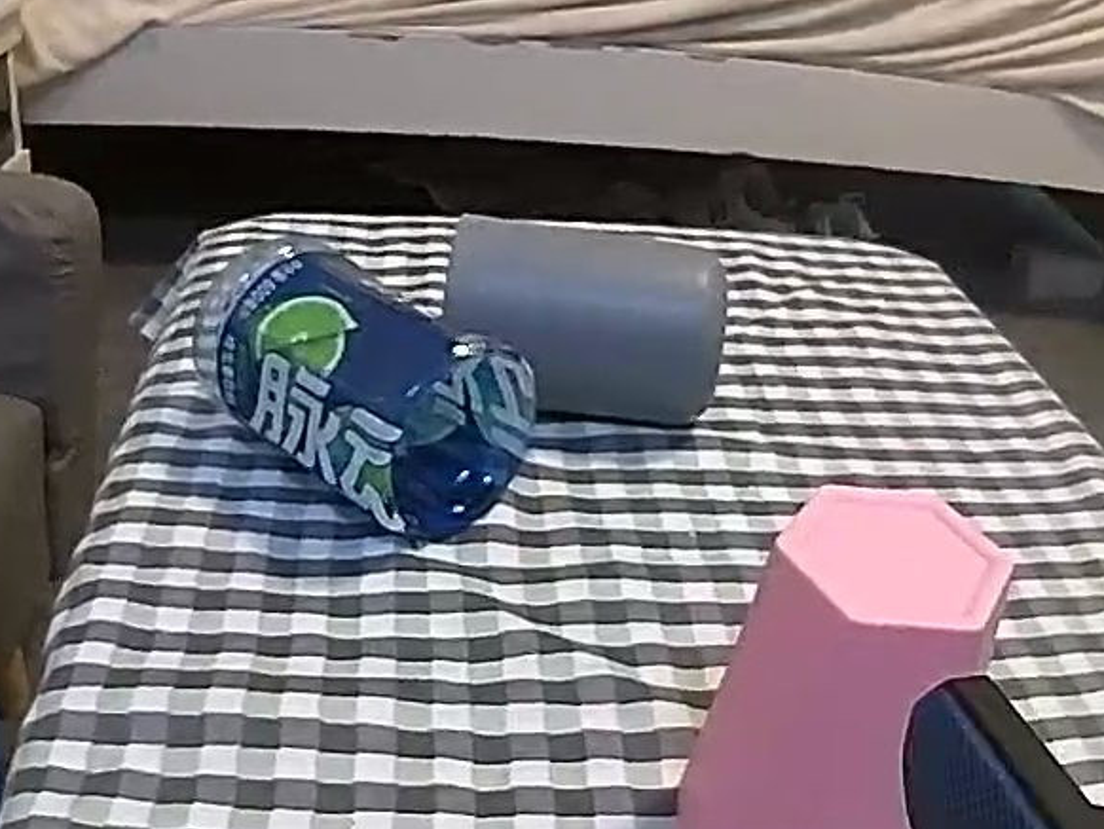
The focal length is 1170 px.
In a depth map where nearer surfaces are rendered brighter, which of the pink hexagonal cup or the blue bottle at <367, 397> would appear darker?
the blue bottle
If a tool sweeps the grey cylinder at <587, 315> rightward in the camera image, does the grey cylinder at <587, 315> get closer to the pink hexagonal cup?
yes
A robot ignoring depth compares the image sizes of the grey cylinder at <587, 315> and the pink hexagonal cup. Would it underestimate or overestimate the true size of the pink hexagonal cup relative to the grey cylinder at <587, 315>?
overestimate
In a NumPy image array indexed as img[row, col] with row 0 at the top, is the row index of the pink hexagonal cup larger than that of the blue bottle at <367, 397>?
yes
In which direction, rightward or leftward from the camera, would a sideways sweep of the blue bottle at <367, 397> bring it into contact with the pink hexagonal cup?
rightward
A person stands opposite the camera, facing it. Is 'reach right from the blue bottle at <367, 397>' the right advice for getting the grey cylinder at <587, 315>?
no
